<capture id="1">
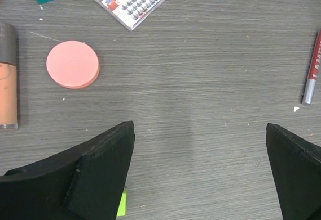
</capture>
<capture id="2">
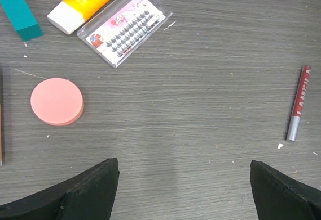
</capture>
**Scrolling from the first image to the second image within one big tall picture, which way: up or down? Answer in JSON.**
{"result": "up"}

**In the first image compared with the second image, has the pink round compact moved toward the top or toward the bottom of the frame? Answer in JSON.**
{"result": "toward the top"}

